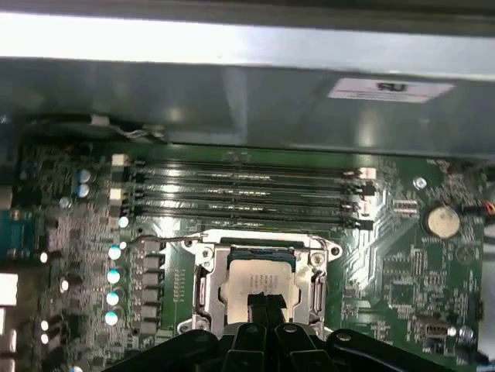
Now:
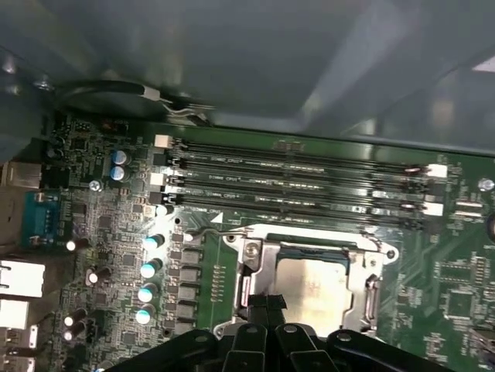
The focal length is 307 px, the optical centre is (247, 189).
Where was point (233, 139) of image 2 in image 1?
[186, 153]
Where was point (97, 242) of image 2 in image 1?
[69, 253]
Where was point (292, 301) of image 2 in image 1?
[244, 298]
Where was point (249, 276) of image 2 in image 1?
[204, 277]
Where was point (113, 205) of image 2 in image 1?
[82, 219]
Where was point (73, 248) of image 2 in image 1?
[45, 259]
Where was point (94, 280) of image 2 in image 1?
[66, 286]
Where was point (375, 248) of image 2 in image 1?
[319, 246]
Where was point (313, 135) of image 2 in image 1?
[258, 146]
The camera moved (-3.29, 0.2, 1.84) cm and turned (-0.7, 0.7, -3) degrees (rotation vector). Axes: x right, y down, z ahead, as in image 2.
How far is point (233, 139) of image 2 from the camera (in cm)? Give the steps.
Same point in image 1: (186, 153)
Lens distortion: small
Corrected for the turn = (186, 153) rotated by (0.7, -0.7, 3) degrees = (184, 146)
Shift in x = 184 - 233 = -49 px
Pixels from centre = 184 - 247 = -63 px
Depth = (focal length * move right - pixels from centre * move ahead) / shift = (307 * (-3.29) - (-63) * 1.84) / (-49) = (-1010.03 - (-115.92)) / (-49) = -894.11 / (-49) = 18.2 cm
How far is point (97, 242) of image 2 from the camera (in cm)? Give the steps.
Same point in image 1: (69, 253)
Lens distortion: small
Corrected for the turn = (69, 253) rotated by (0.7, -0.7, 3) degrees = (61, 240)
Shift in x = 61 - 97 = -36 px
Pixels from centre = 61 - 247 = -186 px
Depth = (focal length * move right - pixels from centre * move ahead) / shift = (307 * (-3.29) - (-186) * 1.84) / (-36) = (-1010.03 - (-342.24)) / (-36) = -667.79 / (-36) = 18.5 cm
